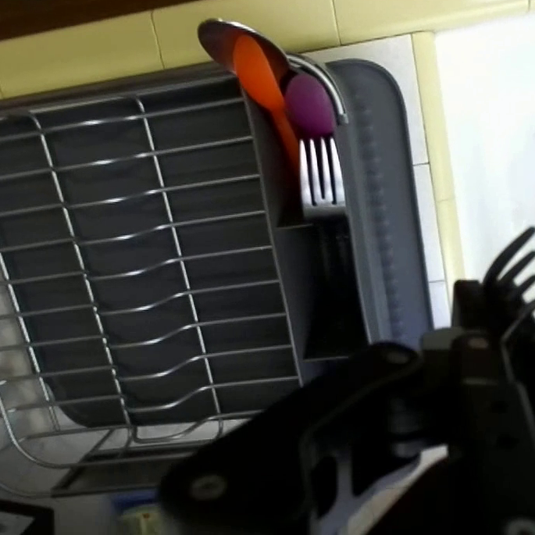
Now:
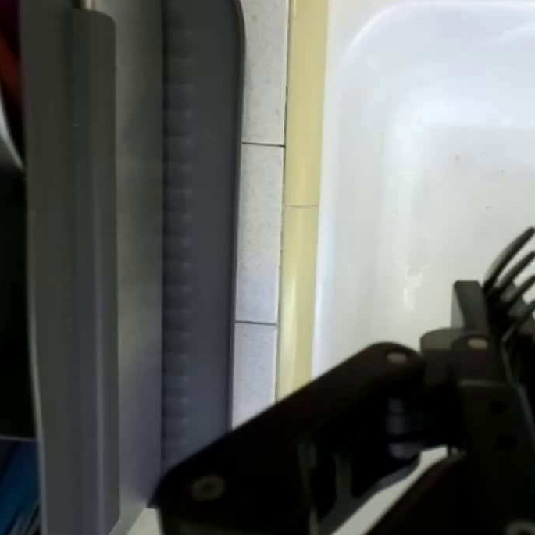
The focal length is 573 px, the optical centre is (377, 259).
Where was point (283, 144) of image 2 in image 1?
[428, 162]
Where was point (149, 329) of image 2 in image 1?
[384, 293]
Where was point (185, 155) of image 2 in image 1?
[379, 185]
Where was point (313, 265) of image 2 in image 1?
[459, 236]
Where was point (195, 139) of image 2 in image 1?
[384, 174]
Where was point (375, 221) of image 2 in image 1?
[481, 196]
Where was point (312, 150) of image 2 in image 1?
[445, 161]
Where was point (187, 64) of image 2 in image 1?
[371, 130]
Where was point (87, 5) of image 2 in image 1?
[343, 122]
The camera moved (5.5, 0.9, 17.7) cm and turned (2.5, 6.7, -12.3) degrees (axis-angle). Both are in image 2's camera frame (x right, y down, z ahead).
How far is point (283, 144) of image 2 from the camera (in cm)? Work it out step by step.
Match in image 1: (428, 162)
Lens distortion: small
Corrected for the turn = (428, 162) rotated by (-2.5, -6.7, 12.3) degrees = (378, 194)
Shift in x = 378 - 283 = 95 px
Pixels from centre = 378 - 377 = 1 px
Depth = (focal length * move right - pixels from centre * move ahead) / shift = (573 * 5.5 - 1 * 17.7) / 95 = (3151.5 - 17.7) / 95 = 3133.8 / 95 = 33.0 cm
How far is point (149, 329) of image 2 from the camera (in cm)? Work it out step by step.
Match in image 1: (384, 293)
Lens distortion: small
Corrected for the turn = (384, 293) rotated by (-2.5, -6.7, 12.3) degrees = (307, 312)
Shift in x = 307 - 149 = 158 px
Pixels from centre = 307 - 377 = -70 px
Depth = (focal length * move right - pixels from centre * move ahead) / shift = (573 * 5.5 - (-70) * 17.7) / 158 = (3151.5 - (-1239)) / 158 = 4390.5 / 158 = 27.8 cm
